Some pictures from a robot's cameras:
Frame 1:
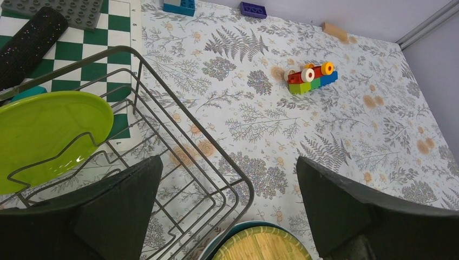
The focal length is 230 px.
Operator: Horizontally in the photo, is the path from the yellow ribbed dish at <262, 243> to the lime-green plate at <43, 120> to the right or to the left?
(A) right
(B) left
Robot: B
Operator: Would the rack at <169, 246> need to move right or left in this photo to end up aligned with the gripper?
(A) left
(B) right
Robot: B
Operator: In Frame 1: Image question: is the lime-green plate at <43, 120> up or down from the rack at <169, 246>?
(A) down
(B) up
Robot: B
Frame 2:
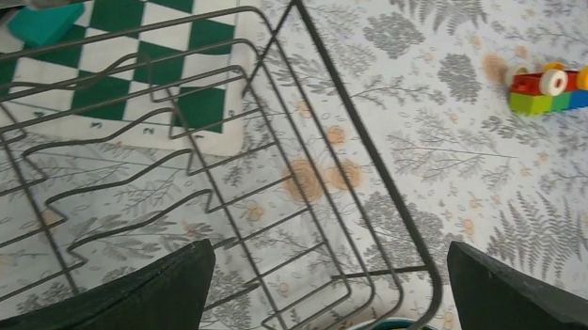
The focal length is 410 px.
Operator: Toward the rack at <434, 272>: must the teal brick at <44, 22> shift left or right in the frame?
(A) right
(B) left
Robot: A
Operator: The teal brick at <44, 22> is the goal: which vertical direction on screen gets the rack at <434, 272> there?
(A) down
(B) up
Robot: B
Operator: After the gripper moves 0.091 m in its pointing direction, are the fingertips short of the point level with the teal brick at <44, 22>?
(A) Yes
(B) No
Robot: A
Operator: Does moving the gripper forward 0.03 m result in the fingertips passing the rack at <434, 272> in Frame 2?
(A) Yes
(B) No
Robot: B
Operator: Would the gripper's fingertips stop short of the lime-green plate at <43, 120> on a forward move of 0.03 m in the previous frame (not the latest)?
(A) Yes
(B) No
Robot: A
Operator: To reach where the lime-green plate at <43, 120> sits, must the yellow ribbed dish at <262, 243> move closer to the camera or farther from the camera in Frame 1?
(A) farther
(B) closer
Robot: B
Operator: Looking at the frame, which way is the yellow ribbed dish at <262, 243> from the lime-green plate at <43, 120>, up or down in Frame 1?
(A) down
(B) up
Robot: A
